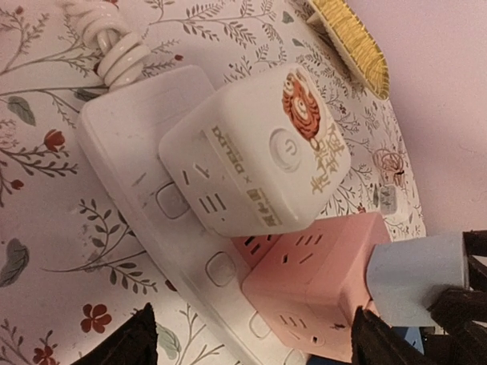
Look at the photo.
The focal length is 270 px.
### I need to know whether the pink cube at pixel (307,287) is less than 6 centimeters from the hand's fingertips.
Yes

